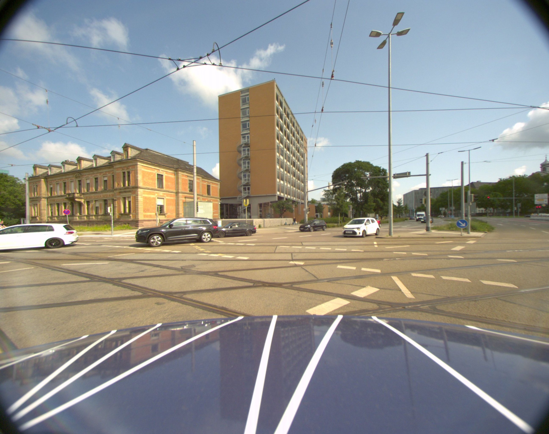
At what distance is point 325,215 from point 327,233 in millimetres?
31841

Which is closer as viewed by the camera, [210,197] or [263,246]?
[263,246]

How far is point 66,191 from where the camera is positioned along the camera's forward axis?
38.5m

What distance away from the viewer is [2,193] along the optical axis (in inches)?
1783

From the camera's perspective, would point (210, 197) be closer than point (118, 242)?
No

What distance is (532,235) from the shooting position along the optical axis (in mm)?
15170

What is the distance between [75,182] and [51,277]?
45.5 m

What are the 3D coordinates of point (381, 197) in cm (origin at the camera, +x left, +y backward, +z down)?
(-3138, -5696, -647)

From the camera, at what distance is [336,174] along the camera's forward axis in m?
65.9

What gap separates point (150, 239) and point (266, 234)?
1335 centimetres

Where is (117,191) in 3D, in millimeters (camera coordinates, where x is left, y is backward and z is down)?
(25492, -31156, -4529)

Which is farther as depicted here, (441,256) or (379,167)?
(379,167)

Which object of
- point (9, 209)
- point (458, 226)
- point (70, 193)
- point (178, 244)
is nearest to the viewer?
point (178, 244)

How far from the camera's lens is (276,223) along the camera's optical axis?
34.8 meters

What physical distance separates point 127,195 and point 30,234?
23.2 metres

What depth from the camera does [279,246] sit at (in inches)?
437

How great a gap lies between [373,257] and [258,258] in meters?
4.50

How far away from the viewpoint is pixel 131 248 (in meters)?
11.0

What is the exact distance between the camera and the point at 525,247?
9283 mm

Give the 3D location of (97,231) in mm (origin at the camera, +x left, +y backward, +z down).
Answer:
(24031, -25945, 1633)

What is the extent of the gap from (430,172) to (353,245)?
1255cm

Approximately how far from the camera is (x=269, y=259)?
751cm

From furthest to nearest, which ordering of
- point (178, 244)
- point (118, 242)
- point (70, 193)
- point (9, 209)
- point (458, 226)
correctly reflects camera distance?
1. point (9, 209)
2. point (70, 193)
3. point (458, 226)
4. point (118, 242)
5. point (178, 244)
